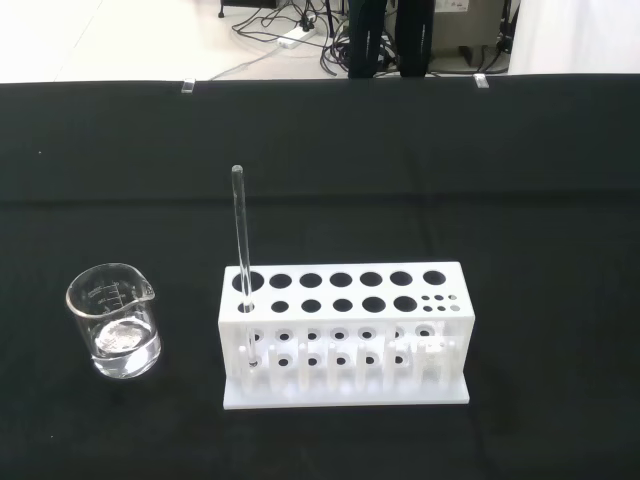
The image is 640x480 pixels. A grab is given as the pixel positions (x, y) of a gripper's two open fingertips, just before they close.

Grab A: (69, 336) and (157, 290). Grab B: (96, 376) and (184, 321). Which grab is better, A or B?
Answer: A

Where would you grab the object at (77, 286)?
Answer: [[63, 326], [162, 292]]

